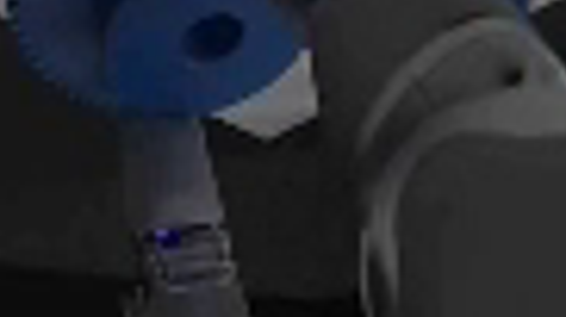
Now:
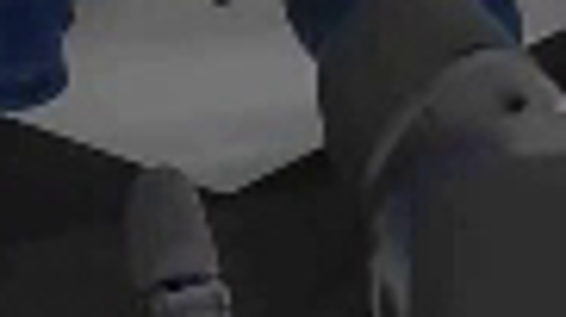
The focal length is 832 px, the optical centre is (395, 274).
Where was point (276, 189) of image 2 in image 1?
[312, 138]
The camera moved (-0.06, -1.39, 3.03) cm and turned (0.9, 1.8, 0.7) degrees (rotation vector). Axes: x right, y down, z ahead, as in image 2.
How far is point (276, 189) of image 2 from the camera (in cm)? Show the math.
In image 1: (312, 138)
Lens distortion: too large to triangulate
Depth ≈ 32.2 cm
